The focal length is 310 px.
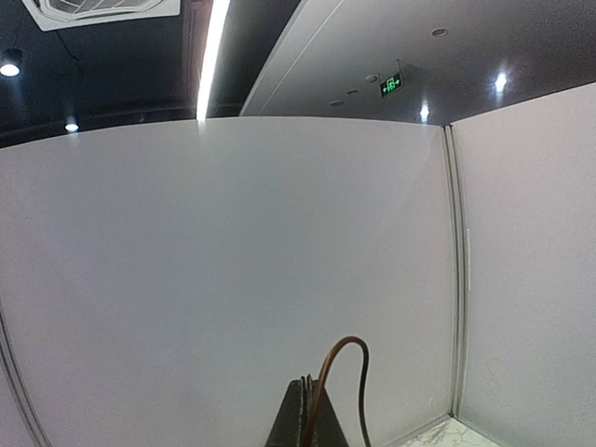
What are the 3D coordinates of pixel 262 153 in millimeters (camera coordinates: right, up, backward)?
(-89, 164, -659)

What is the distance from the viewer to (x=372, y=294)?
75.9 centimetres

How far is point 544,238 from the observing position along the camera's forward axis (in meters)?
0.603

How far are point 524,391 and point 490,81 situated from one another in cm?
241.8

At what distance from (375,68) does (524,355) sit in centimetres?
247.2

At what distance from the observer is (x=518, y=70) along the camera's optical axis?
184.2cm

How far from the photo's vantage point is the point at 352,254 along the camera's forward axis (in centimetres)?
73.7

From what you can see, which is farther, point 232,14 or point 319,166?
point 232,14

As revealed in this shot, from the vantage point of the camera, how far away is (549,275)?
0.590 m

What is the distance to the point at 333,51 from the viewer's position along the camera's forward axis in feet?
7.281

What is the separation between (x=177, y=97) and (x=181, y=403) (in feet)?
13.446

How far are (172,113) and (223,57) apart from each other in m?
1.358

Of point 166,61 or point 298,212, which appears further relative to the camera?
point 166,61

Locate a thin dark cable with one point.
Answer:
(363, 380)

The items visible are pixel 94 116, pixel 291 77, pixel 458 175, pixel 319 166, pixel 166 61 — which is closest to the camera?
pixel 319 166

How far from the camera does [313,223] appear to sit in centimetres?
70.2

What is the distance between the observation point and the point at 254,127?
65.2cm

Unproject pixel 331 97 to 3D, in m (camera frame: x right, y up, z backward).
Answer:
(0.296, 1.388, -3.097)
